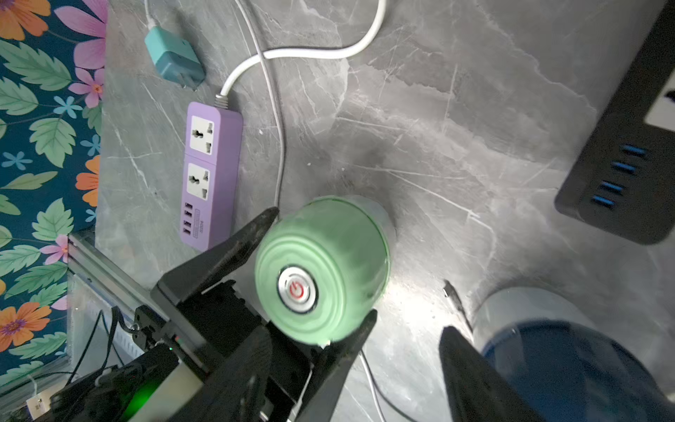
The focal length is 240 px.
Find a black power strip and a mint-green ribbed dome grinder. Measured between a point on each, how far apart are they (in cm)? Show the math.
Black power strip: at (617, 191), depth ≈ 14.5 cm
Mint-green ribbed dome grinder: at (324, 258), depth ≈ 13.3 cm
Gap in the image plane ≈ 18.2 cm
Depth gap = 14.5 − 13.3 = 1.2 cm
Total distance = √(gap in the image plane² + depth gap²) = √(18.2² + 1.2²) = 18.2 cm
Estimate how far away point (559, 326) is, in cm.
13.6
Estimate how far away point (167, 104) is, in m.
0.317
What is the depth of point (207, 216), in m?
0.276
